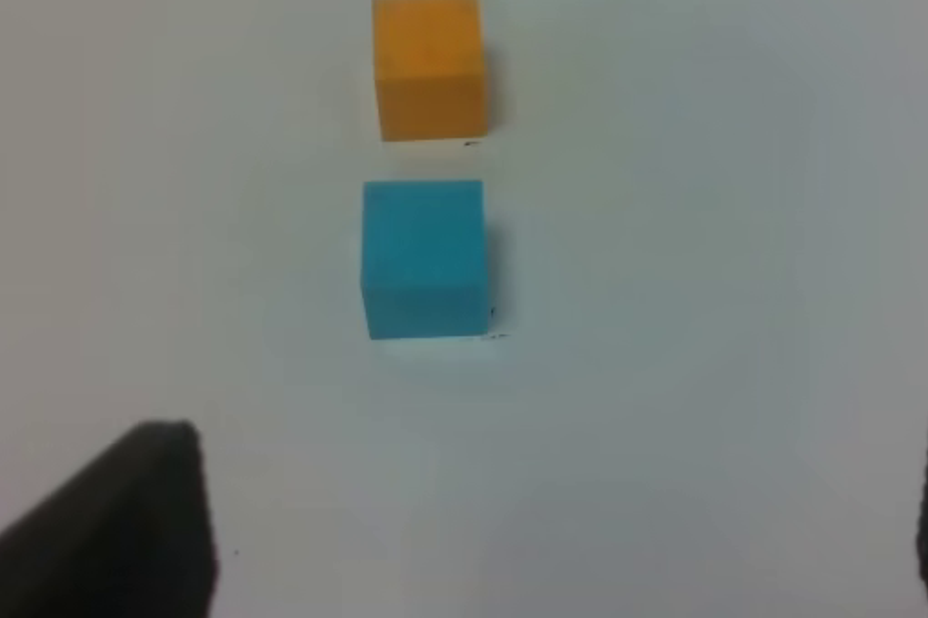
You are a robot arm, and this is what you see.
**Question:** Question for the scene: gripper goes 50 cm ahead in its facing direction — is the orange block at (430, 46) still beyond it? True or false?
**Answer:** false

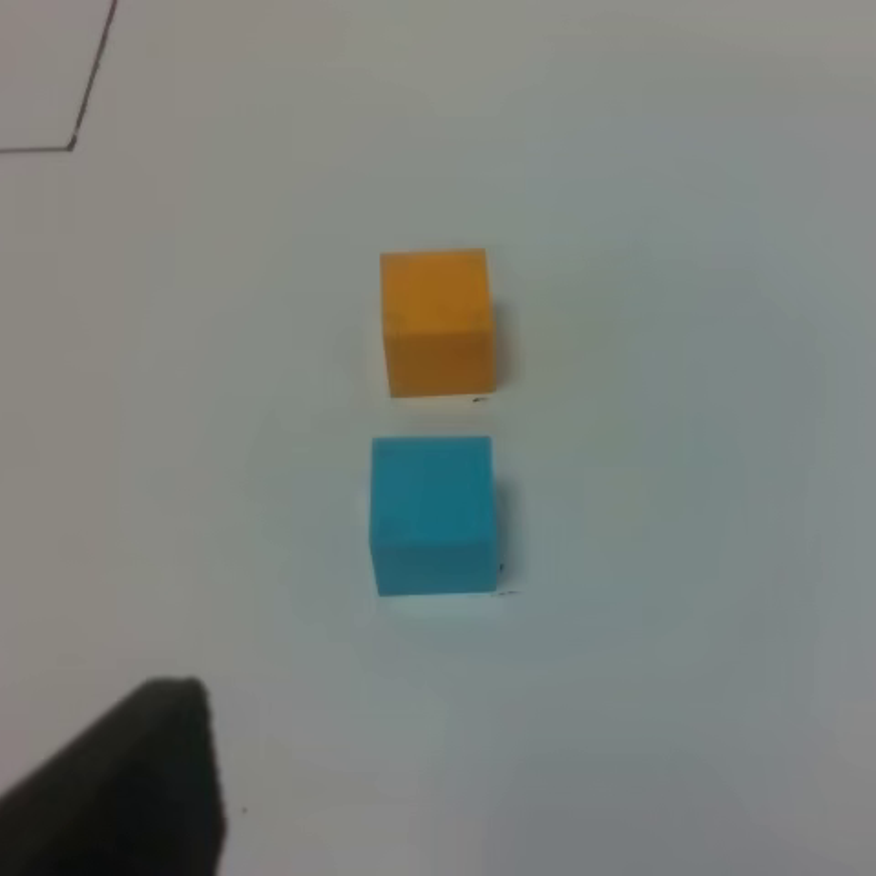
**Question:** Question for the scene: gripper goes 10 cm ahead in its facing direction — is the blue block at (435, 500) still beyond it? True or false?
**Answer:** true

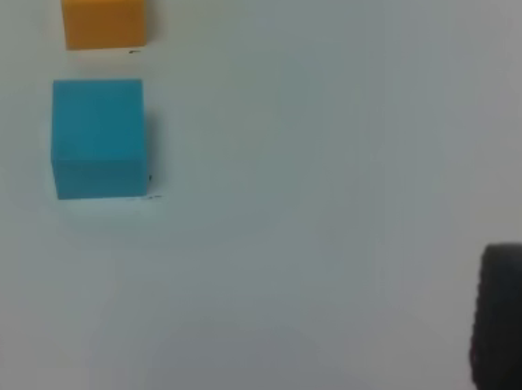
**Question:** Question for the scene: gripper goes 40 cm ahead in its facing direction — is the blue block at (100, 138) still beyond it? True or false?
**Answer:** false

